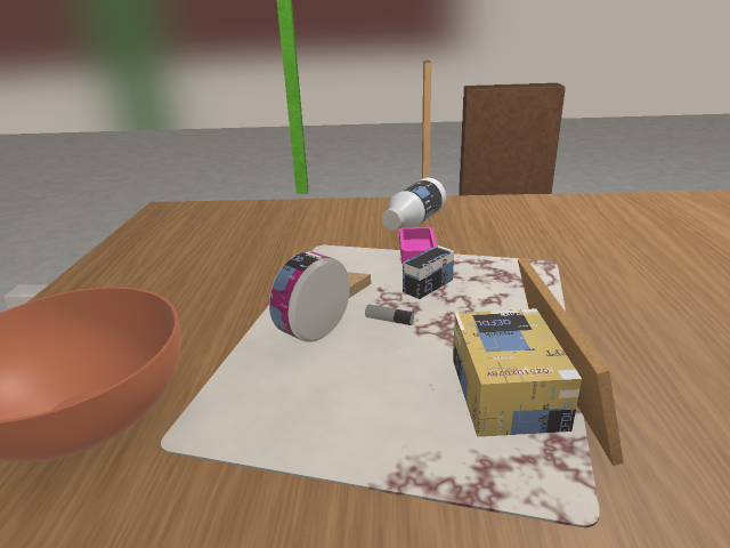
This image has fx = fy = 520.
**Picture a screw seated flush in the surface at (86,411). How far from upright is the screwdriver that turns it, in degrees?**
87 degrees

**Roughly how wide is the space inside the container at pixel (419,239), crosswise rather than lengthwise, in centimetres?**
4 cm

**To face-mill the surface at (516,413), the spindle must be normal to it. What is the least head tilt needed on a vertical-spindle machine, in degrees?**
90 degrees

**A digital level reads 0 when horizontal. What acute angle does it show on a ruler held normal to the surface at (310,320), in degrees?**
0 degrees

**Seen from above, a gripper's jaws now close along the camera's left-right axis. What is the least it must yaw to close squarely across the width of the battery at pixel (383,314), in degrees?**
67 degrees

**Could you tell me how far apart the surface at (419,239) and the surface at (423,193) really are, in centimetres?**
8 cm

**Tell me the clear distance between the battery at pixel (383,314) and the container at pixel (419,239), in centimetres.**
12 cm

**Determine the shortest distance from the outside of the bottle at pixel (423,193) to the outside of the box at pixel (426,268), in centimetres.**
12 cm

